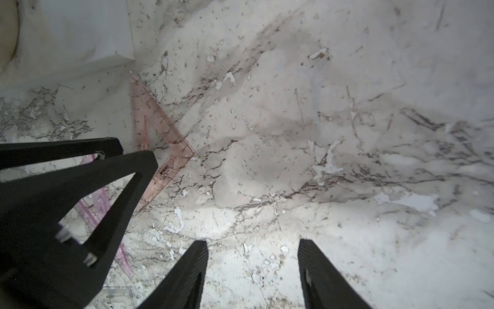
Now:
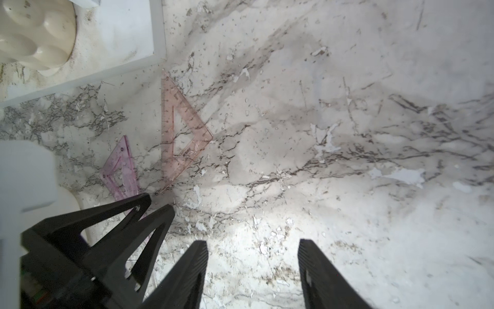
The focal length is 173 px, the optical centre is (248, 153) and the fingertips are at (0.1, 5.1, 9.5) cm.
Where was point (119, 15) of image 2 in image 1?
[70, 2]
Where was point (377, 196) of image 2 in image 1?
[383, 224]
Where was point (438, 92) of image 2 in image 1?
[458, 106]
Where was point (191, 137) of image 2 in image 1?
[169, 152]
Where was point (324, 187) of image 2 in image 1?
[324, 212]
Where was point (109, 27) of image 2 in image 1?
[58, 18]
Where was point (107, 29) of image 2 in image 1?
[56, 21]
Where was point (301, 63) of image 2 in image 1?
[296, 67]
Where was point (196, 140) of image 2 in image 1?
[175, 156]
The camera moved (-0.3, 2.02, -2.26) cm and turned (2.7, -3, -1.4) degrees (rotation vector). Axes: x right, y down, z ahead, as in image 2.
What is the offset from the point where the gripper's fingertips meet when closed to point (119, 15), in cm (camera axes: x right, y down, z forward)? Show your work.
In image 1: (70, 2)
Lens distortion: small
Without the rotation = (70, 2) rotated by (-2.7, 3, 1.4) degrees = (97, 19)
Disparity in x = 97 − 119 = -22 px
Pixels from centre = 97 − 248 = -151 px
Depth = (focal length × move right − pixels from centre × move ahead) / disparity = (173 × (-0.3) − (-151) × (-2.26)) / (-22) = (-51.9 − 341.26) / (-22) = -393.16 / (-22) = 17.9 cm
Right of the camera ≈ -13.4 cm
Down from the camera ≈ -13.4 cm
Offset = (right, down, depth) − fingertips = (-13.4, -13.4, 17.9) − (0.1, 5.1, 9.5) = (-13.5, -18.5, 8.4) cm
Would closing now pinch that exact spot? no
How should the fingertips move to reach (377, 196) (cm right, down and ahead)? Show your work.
In image 1: (383, 224)
Lens distortion: small
Without the rotation = (383, 224) rotated by (-2.7, 3, 1.4) degrees = (399, 241)
Disparity in y = 241 − 196 = 45 px
Pixels from centre = 241 − 153 = 88 px
Depth = (focal length × move down − pixels from centre × move ahead) / disparity = (173 × 2.02 − 88 × (-2.26)) / 45 = (349.46 − (-198.88)) / 45 = 548.34 / 45 = 12.2 cm
Right of the camera = (x − centre x) × depth / focal length = (377 − 248) × 12.2 / 173 = 9.1 cm
Down from the camera = (y − centre y) × depth / focal length = (196 − 153) × 12.2 / 173 = 3.0 cm
Offset = (right, down, depth) − fingertips = (9.1, 3.0, 12.2) − (0.1, 5.1, 9.5) = (9.0, -2.1, 2.7) cm
Would closing now pinch that exact spot? no
